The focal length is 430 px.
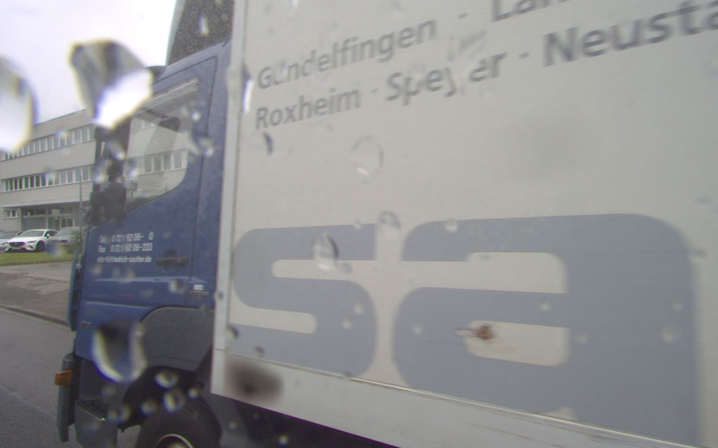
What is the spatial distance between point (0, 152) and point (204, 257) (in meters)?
80.6

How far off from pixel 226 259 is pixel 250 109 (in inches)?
27.8

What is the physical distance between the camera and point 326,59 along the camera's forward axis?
4.18 feet

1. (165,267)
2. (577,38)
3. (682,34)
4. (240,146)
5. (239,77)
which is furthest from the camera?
(165,267)

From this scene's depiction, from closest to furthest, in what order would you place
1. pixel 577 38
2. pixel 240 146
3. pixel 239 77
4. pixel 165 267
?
pixel 577 38 → pixel 239 77 → pixel 240 146 → pixel 165 267

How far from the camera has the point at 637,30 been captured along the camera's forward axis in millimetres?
1223

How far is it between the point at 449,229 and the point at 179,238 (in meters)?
1.45

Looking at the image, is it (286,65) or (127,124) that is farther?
(127,124)

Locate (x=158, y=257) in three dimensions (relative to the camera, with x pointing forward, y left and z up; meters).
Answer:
(2.15, 1.02, -0.17)

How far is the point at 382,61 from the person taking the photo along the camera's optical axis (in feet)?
4.32

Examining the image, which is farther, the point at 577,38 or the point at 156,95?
the point at 156,95

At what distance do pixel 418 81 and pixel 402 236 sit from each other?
0.54 metres

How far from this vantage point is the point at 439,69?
1262 millimetres

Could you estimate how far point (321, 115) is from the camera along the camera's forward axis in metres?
1.38

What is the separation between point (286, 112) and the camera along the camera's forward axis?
1551mm

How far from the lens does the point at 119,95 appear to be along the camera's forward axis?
2.30 metres

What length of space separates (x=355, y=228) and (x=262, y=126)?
578 mm

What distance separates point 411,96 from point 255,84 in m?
0.54

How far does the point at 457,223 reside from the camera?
1174 mm

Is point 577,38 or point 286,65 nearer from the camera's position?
point 577,38

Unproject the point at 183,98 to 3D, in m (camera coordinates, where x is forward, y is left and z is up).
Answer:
(2.51, 1.03, 0.71)

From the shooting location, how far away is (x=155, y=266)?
7.11 feet

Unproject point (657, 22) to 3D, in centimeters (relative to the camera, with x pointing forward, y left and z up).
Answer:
(118, -83, 54)
